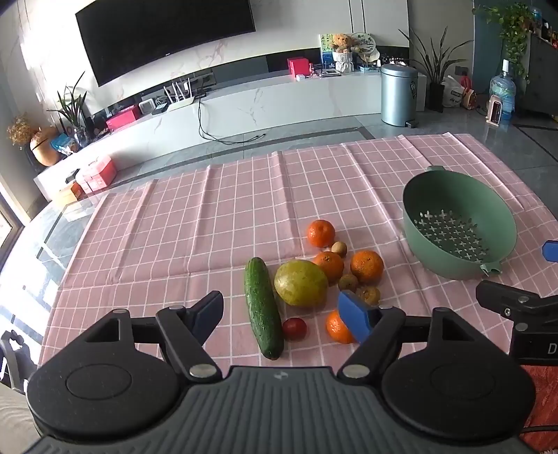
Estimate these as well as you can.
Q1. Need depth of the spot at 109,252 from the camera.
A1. approx. 0.48 m

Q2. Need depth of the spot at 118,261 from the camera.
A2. approx. 0.45 m

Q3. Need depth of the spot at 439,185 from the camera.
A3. approx. 0.38 m

